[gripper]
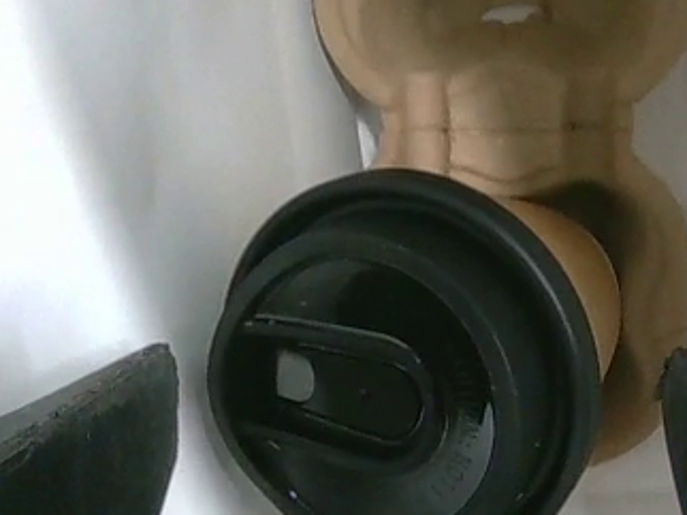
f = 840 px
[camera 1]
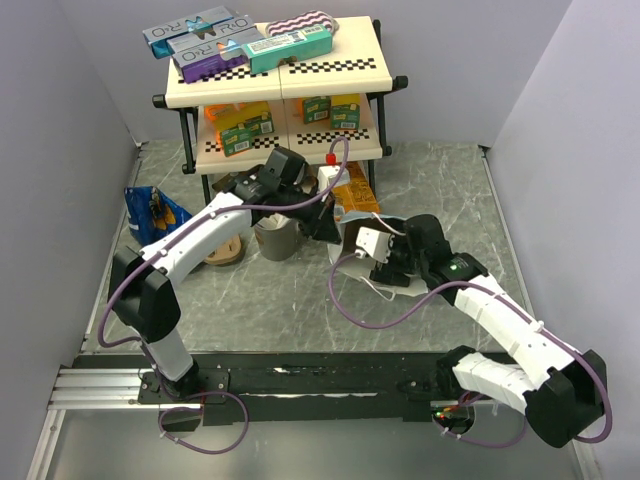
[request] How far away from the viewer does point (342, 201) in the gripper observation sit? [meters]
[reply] 0.147 meters
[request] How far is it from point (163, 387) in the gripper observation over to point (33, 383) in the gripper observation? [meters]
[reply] 0.020 meters
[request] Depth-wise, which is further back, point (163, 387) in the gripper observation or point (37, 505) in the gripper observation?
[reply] Point (163, 387) in the gripper observation
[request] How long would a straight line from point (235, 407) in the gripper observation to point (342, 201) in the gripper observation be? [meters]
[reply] 0.041 meters
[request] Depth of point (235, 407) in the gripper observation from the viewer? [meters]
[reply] 0.152 meters
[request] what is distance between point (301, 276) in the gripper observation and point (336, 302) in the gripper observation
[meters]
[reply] 0.007 meters
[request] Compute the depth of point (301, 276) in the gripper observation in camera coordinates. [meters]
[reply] 0.145 meters
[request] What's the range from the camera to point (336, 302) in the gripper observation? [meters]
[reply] 0.142 meters
